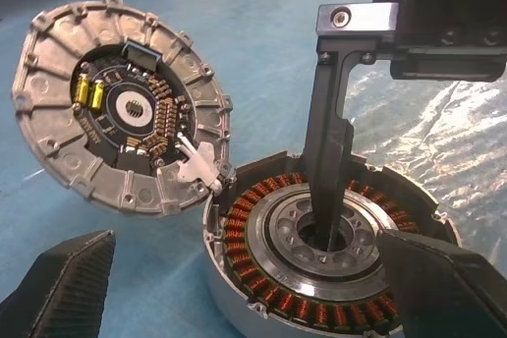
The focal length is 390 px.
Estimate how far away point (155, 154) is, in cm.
16.1
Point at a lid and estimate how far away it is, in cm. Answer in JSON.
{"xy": [124, 111], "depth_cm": 15.9}
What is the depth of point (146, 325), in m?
0.158
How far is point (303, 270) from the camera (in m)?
0.140
